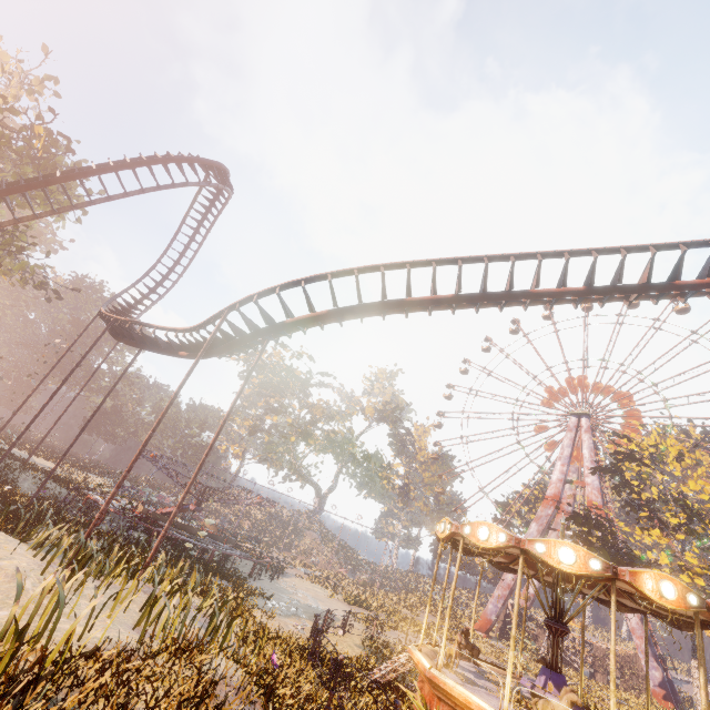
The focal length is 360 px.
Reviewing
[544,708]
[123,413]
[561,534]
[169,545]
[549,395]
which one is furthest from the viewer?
[123,413]

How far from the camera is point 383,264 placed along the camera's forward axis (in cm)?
1273

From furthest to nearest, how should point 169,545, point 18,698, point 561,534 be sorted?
point 169,545 → point 561,534 → point 18,698

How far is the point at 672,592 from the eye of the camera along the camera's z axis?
311 inches

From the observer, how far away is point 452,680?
8.67 m

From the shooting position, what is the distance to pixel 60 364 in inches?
2363

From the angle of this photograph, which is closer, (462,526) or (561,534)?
(462,526)

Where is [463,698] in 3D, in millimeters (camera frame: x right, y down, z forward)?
(2495, 7919, 8188)

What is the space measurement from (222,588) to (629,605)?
1472cm

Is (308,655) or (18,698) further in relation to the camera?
(308,655)

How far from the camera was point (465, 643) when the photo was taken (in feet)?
40.1

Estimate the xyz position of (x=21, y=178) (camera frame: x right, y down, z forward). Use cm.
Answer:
(-1765, -937, 1880)

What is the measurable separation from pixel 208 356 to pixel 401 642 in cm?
1642

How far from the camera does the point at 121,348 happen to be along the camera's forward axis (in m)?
70.6

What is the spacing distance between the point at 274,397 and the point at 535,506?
142 feet

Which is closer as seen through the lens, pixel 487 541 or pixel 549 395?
pixel 487 541

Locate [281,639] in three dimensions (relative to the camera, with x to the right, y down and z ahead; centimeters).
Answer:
(-232, 893, 1114)

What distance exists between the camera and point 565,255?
12.3 m

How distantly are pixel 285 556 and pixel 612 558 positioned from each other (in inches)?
1217

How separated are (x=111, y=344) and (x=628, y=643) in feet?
373

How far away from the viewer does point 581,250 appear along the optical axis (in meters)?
12.3

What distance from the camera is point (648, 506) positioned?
28.6m

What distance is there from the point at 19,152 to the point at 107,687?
29487mm
